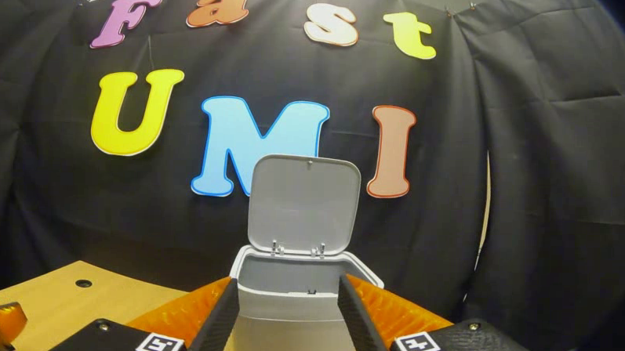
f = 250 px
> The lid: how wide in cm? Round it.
19
